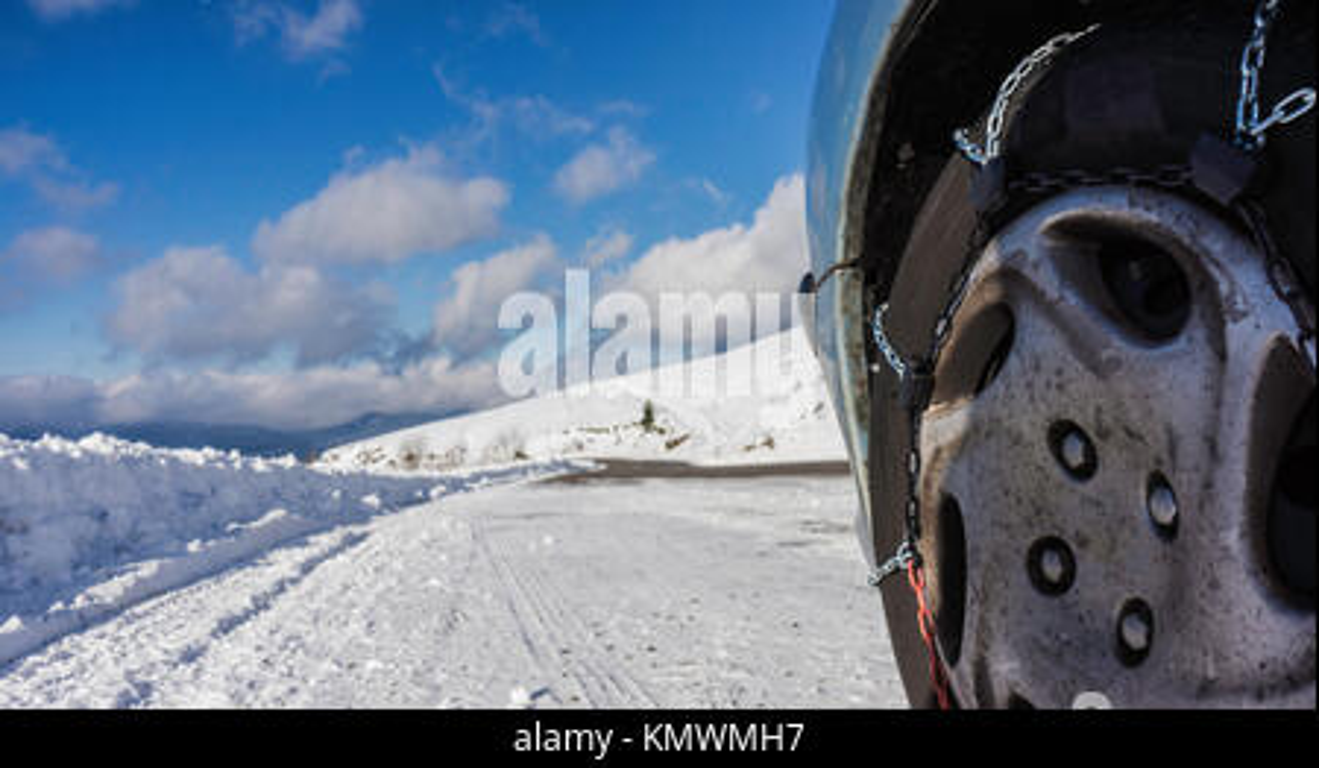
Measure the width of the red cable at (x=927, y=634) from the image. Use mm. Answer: 10 mm
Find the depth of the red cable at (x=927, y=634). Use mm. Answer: 670 mm
